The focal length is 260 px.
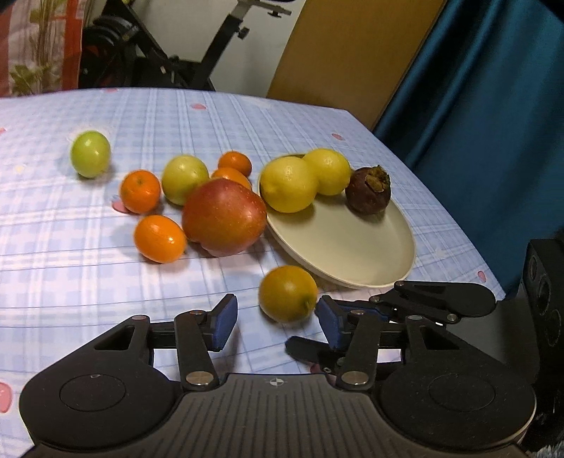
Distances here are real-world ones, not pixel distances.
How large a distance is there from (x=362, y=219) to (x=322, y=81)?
47.5 cm

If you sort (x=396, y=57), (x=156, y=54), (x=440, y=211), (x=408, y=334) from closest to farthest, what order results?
(x=408, y=334) < (x=440, y=211) < (x=396, y=57) < (x=156, y=54)

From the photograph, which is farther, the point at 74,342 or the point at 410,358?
the point at 74,342

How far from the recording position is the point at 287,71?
1.915 ft

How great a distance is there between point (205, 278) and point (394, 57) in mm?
683

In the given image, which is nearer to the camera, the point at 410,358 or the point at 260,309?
the point at 410,358

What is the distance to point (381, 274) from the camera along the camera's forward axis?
25.4 cm

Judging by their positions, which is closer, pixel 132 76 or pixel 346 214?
pixel 346 214

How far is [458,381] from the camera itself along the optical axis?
4.8cm

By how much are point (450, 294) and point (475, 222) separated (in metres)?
0.418

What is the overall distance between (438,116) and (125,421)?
0.709 m

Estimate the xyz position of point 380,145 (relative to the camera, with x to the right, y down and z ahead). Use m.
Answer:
(0.231, -0.205, 0.542)

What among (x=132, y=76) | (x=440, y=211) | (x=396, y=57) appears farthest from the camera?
(x=132, y=76)

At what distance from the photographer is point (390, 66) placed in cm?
53.3

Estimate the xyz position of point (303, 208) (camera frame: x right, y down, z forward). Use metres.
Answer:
(0.024, -0.027, 0.257)

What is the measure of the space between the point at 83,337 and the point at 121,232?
9.3 cm

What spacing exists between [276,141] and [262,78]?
3.150ft

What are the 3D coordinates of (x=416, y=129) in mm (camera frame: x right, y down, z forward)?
(364, -282, 587)

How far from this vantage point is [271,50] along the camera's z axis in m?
1.002

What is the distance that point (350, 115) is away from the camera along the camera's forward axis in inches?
24.51

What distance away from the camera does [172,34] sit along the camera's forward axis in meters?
0.909

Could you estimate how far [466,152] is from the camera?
449 millimetres

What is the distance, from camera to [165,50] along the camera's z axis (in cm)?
96.1
